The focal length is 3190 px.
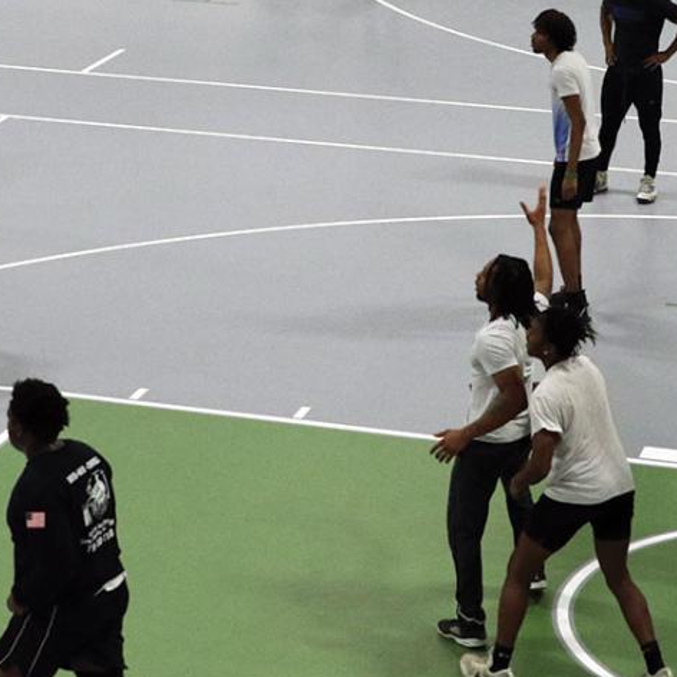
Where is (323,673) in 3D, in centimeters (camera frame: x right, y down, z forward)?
(-7, 162, 1542)

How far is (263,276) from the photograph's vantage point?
23812 millimetres

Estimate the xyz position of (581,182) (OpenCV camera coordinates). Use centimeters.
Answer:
(168, -108, 2208)

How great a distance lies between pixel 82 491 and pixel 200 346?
919 centimetres

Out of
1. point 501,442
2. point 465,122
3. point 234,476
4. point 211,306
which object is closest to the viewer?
point 501,442

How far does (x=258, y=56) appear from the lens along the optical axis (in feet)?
108

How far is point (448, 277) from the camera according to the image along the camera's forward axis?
23.9m

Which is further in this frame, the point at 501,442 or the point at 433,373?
the point at 433,373

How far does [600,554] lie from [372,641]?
172cm

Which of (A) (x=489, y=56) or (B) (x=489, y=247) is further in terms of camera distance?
(A) (x=489, y=56)

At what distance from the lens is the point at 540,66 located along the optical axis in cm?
3252

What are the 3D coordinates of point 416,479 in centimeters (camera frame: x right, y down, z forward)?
(46, 83, 1868)

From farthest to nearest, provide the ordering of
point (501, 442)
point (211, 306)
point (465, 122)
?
point (465, 122), point (211, 306), point (501, 442)

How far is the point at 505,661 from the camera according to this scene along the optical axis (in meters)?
15.0

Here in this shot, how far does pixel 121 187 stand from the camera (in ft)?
88.3

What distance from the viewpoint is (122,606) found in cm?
1304

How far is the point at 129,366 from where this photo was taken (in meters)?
21.3

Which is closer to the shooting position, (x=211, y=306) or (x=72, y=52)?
(x=211, y=306)

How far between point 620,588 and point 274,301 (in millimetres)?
8621

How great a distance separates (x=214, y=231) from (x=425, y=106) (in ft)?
18.9

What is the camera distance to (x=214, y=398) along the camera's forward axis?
20447mm

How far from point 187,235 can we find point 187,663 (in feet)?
32.3

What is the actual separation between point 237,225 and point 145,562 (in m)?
8.64
